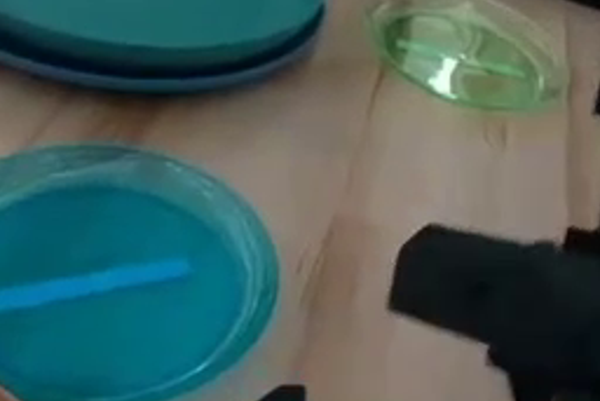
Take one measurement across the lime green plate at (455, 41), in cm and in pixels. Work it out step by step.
True size: about 15.4 cm
Opposite edges: (376, 10), (563, 90)
Apparent size = sqrt((563 - 376)^2 + (90 - 10)^2) = 203 px
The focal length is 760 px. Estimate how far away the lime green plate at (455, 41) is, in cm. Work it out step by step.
Depth = focal length * true size / apparent size = 760 * 15.4 / 203 = 57.7 cm
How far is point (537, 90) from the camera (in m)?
0.56
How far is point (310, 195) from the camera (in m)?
0.42
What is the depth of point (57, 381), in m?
0.30
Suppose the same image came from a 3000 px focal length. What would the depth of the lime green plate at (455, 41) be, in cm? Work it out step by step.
Depth = focal length * true size / apparent size = 3000 * 15.4 / 203 = 227.6 cm
